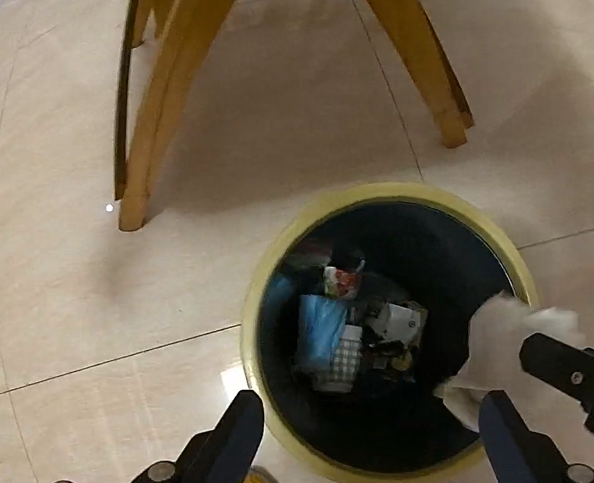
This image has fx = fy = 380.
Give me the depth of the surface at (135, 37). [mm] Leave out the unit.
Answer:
600
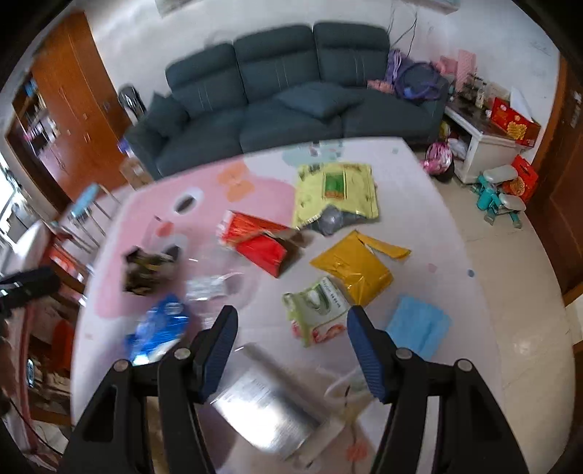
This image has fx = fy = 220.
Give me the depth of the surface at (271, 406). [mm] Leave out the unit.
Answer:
165
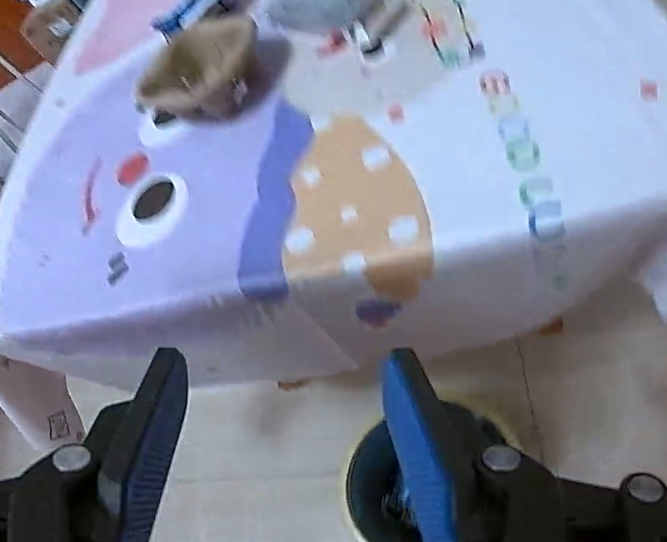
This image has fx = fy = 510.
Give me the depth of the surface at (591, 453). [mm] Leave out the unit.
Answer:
752
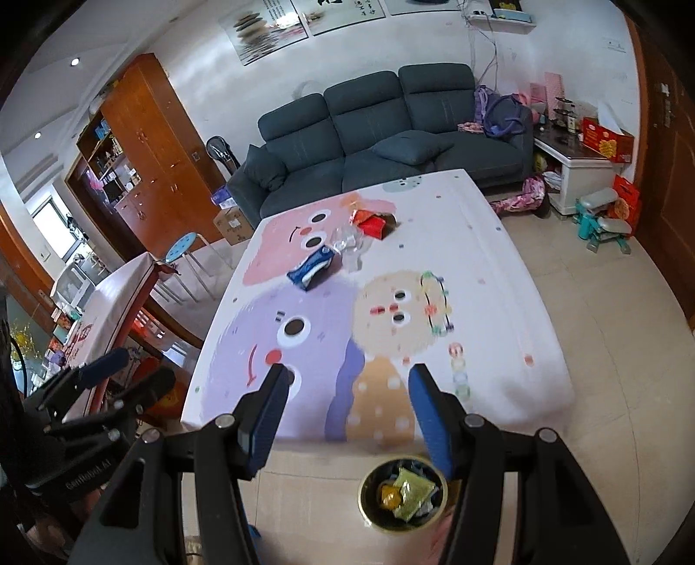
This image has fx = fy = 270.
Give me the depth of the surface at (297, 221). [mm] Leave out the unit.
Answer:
737
